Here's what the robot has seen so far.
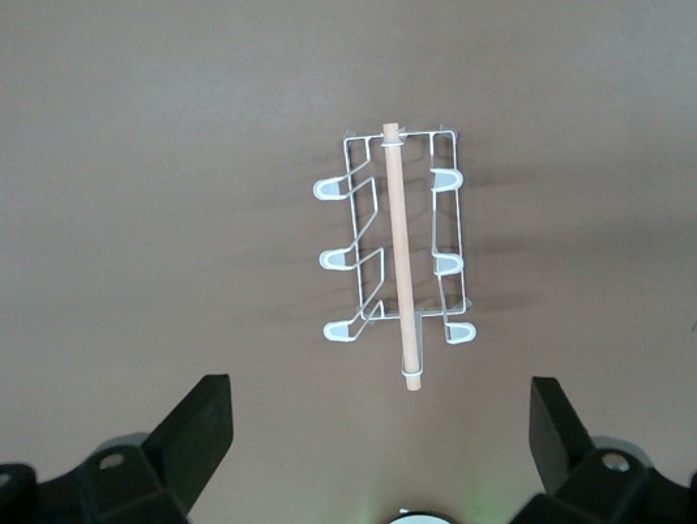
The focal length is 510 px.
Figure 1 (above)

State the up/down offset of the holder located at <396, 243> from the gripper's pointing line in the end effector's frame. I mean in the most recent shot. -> 1.2 cm up.
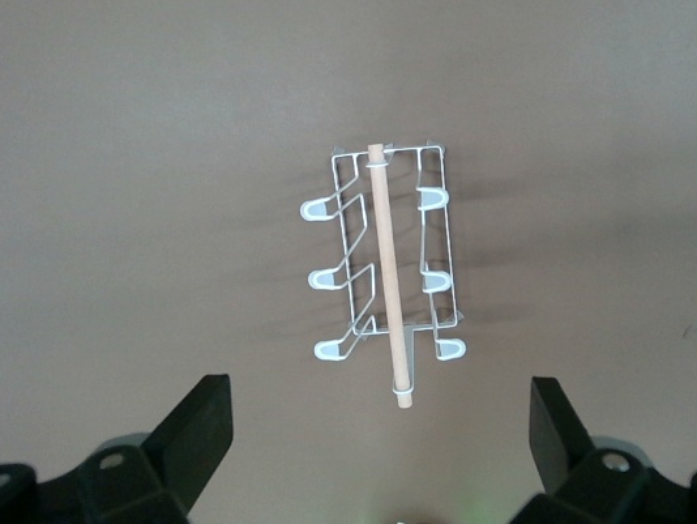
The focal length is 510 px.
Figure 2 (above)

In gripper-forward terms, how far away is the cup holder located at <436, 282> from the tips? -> 31.1 cm.
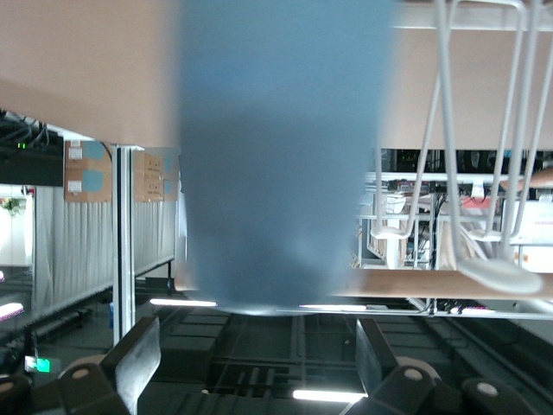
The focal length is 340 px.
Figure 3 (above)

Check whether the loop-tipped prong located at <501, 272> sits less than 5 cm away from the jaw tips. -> No.
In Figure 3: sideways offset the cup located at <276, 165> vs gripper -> 1.0 cm right.
